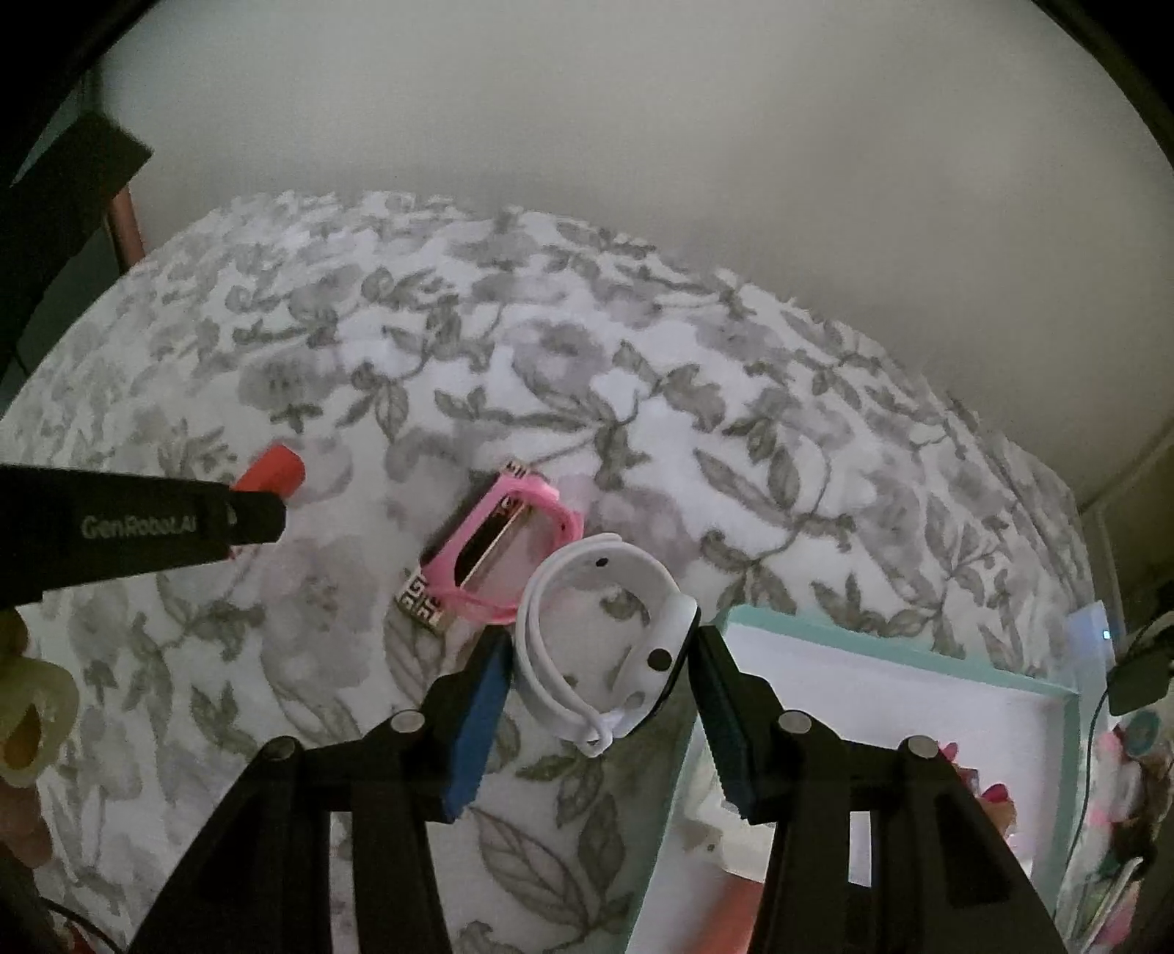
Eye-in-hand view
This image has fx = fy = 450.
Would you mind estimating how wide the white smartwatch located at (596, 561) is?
Around 4.5cm, I'd say.
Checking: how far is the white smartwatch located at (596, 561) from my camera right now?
Close to 13.6cm.
